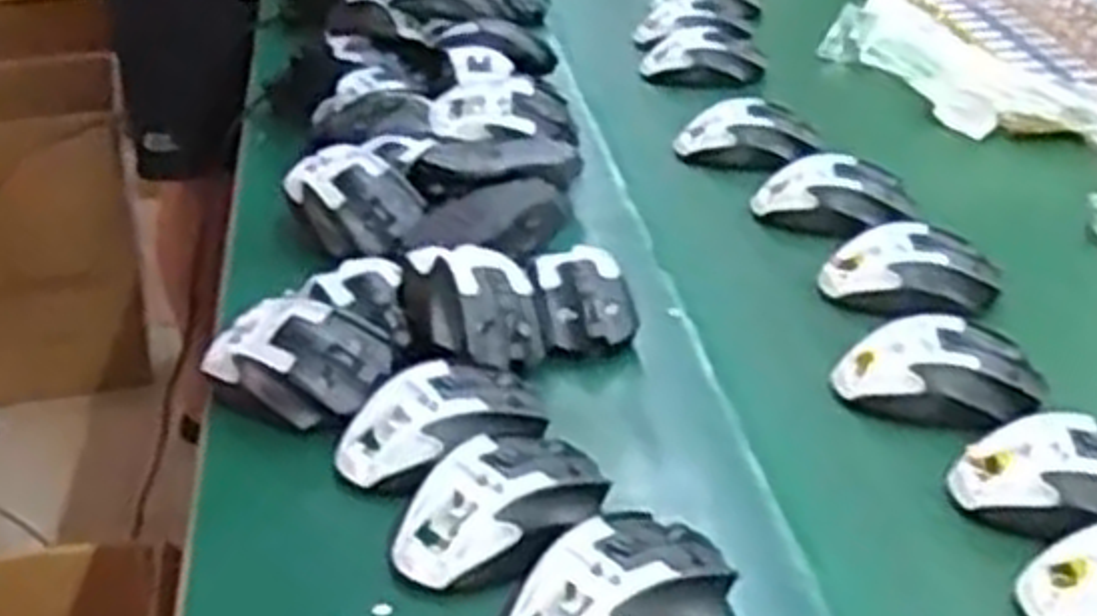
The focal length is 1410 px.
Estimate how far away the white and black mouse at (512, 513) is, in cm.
69.8
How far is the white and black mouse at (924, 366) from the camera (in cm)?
81.7
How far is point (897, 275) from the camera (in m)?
0.920
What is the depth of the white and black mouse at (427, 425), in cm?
76.3
